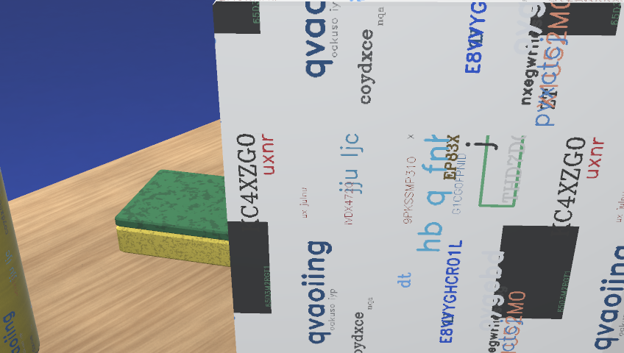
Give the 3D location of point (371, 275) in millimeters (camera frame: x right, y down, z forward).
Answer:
(17, 28, 207)

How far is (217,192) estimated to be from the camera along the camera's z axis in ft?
1.539

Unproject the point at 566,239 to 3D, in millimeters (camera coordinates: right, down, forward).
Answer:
(69, 17, 199)

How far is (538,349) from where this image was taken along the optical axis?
217 mm

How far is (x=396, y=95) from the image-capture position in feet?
0.597

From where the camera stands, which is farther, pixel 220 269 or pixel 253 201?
pixel 220 269

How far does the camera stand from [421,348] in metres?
0.219

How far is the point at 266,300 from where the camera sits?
21.3 cm

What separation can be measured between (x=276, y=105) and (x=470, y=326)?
0.087m

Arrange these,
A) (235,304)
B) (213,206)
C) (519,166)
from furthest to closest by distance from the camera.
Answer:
(213,206) > (235,304) > (519,166)

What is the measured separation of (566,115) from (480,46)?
0.029 m

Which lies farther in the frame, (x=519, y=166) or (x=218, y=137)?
(x=218, y=137)

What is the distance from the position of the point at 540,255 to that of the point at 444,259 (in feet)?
0.086

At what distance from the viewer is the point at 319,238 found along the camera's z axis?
0.663 feet

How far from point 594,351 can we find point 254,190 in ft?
0.366

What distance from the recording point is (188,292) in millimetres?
417

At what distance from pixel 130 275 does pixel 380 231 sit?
0.876 ft

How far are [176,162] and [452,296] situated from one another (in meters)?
0.385

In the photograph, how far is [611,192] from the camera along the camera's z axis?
0.192 metres

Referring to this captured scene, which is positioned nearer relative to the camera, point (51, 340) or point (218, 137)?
point (51, 340)

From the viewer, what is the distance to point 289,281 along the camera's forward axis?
0.686 ft

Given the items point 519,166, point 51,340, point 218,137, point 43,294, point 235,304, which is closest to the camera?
point 519,166

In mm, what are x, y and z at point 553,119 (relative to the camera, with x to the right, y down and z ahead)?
(60, -14, 183)
